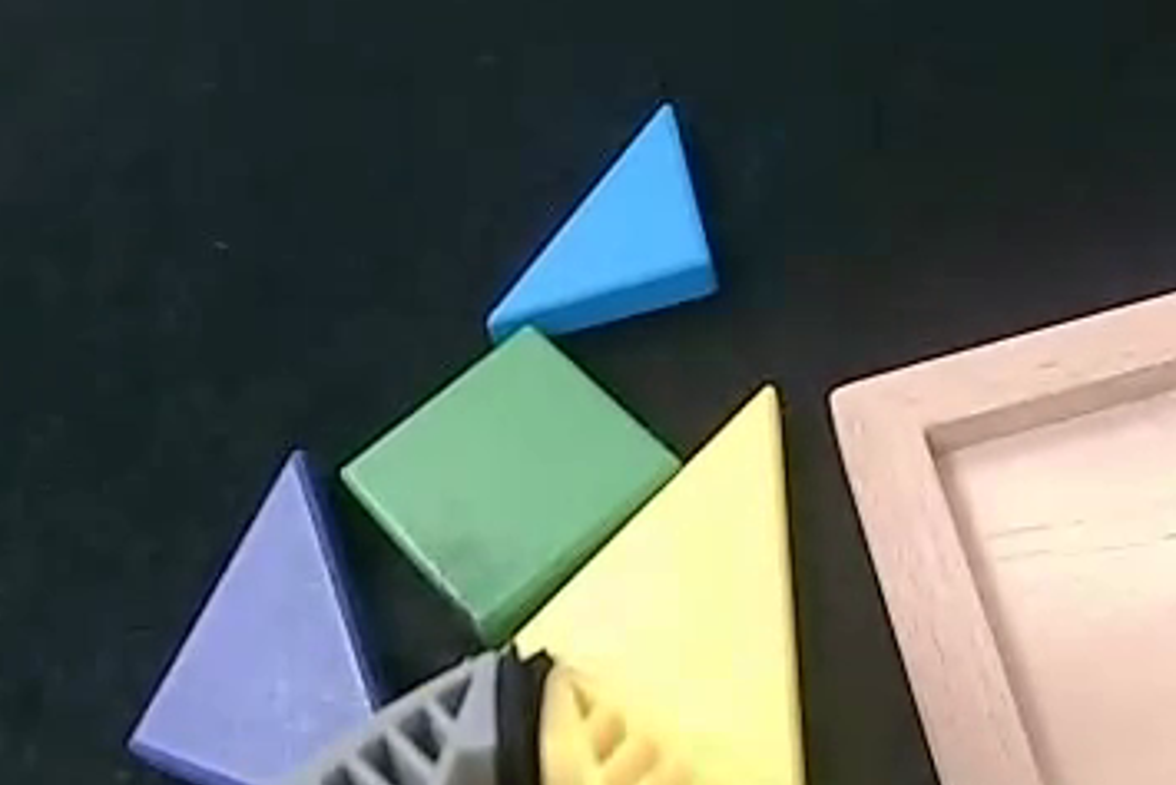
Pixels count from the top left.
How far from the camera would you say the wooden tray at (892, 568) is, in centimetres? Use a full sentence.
Seen from the camera, the wooden tray at (892, 568) lies at a depth of 18.7 centimetres.
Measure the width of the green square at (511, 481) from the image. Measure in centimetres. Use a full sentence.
Measured across, the green square at (511, 481) comes to 3.5 centimetres.
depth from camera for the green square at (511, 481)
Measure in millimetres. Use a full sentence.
Measured from the camera, the green square at (511, 481) is 200 millimetres away.
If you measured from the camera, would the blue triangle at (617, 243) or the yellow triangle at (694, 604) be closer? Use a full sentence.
Of the blue triangle at (617, 243) and the yellow triangle at (694, 604), nearest the camera position is the yellow triangle.
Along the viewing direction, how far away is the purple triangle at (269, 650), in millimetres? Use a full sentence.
From the viewpoint of this photo, the purple triangle at (269, 650) is 197 millimetres away.
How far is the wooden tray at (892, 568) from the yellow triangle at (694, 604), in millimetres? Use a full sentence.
As the crow flies, the wooden tray at (892, 568) to the yellow triangle at (694, 604) is 25 millimetres.
